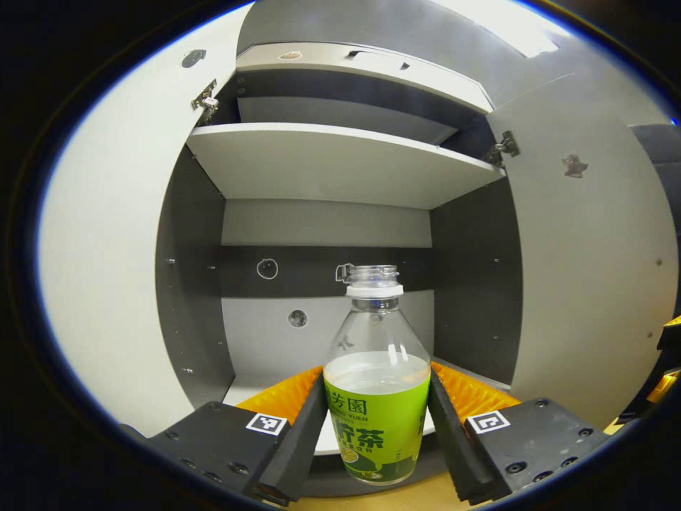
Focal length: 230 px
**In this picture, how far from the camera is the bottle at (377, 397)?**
~3.4 inches

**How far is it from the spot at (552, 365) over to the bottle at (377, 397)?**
~12.2 inches

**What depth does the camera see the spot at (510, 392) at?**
~9.3 inches

